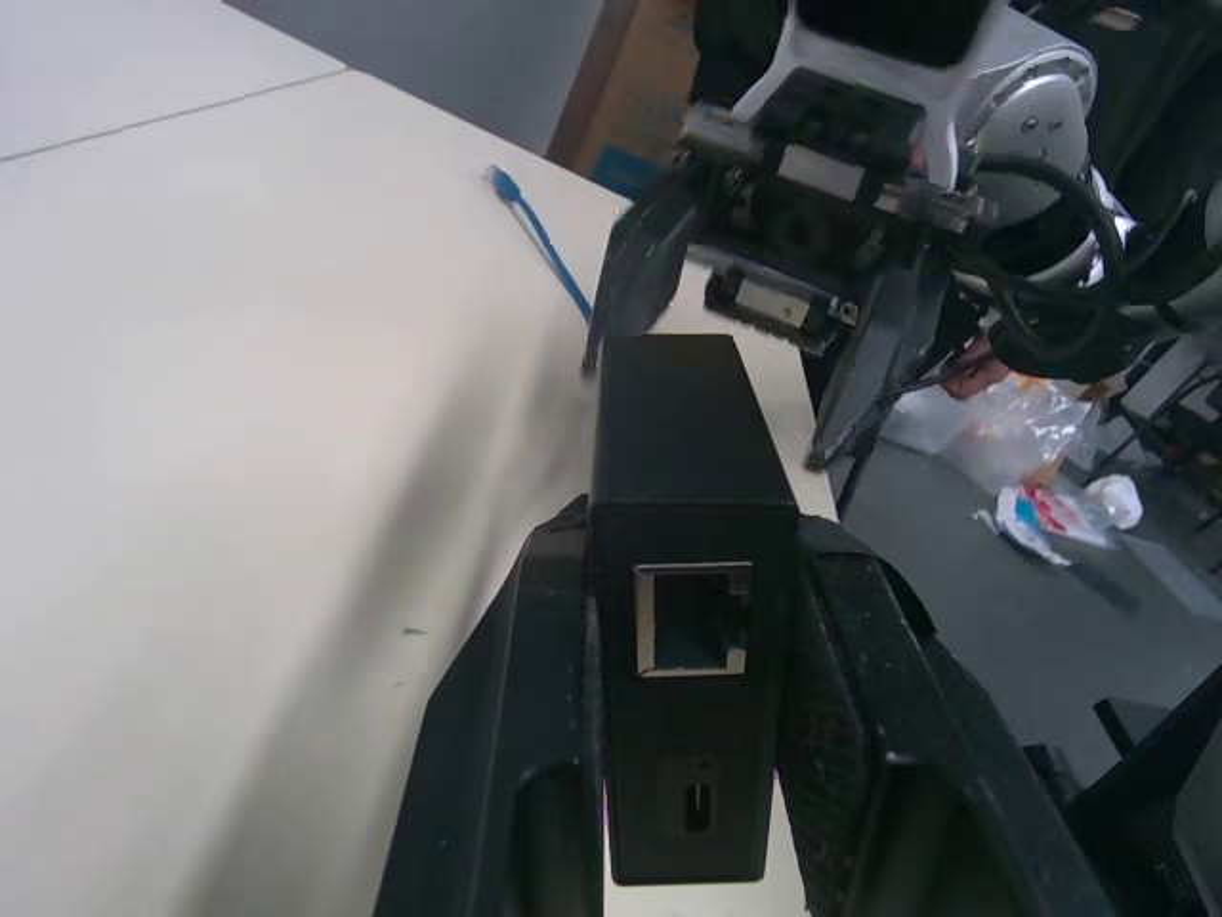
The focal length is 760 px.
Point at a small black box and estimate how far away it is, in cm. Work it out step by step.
Position in the image: (694, 511)
Edges: (598, 610), (787, 610)
Apparent size = 787 - 598 = 189 px
Actual size ~ 1.9 cm
Depth = focal length * actual size / apparent size = 760 * 1.9 / 189 = 7.6 cm
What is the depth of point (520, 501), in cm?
26.9
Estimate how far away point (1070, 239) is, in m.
0.298
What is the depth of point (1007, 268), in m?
0.311
